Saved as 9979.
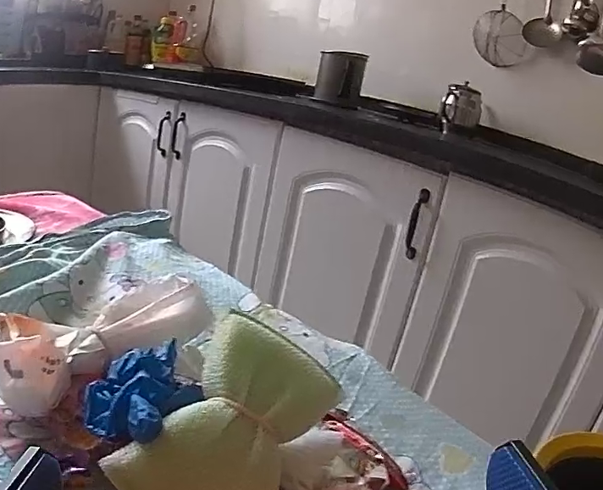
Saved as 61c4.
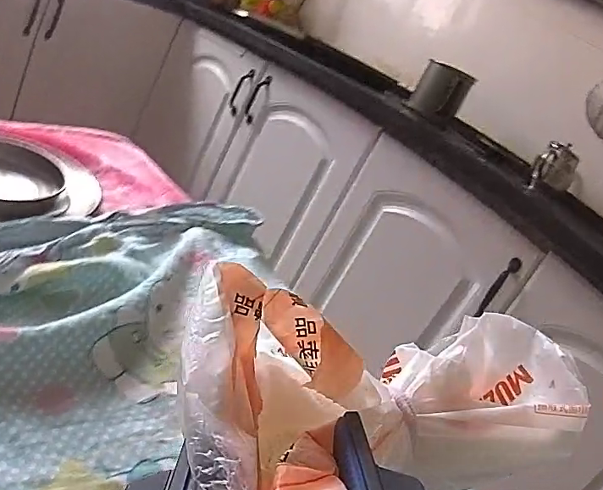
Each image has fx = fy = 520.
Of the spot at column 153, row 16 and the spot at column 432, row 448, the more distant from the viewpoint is the spot at column 153, row 16.
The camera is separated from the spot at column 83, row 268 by 34.3 centimetres.
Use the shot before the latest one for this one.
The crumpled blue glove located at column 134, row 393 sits 24.8 centimetres from the camera.
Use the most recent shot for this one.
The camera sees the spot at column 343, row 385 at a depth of 11.9 centimetres.
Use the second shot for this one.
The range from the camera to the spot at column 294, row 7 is 182.1 centimetres.
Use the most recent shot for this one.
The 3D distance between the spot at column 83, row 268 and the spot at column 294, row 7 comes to 174.1 centimetres.
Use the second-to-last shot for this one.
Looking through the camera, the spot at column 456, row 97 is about 126.1 centimetres away.
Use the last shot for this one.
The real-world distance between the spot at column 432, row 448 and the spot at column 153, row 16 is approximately 154.0 centimetres.
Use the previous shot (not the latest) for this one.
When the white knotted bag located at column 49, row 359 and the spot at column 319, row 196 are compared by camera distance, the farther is the spot at column 319, row 196.
